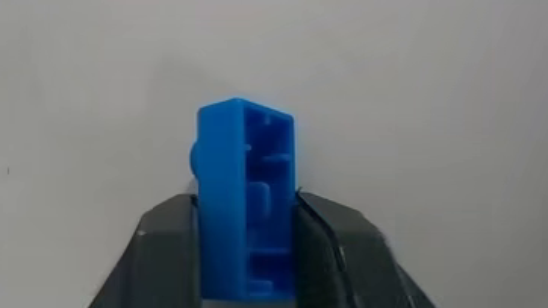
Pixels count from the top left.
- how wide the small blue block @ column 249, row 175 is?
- Roughly 1.6 centimetres
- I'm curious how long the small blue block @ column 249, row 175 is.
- Roughly 3.1 centimetres
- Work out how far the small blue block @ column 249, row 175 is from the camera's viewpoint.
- Roughly 10.1 centimetres
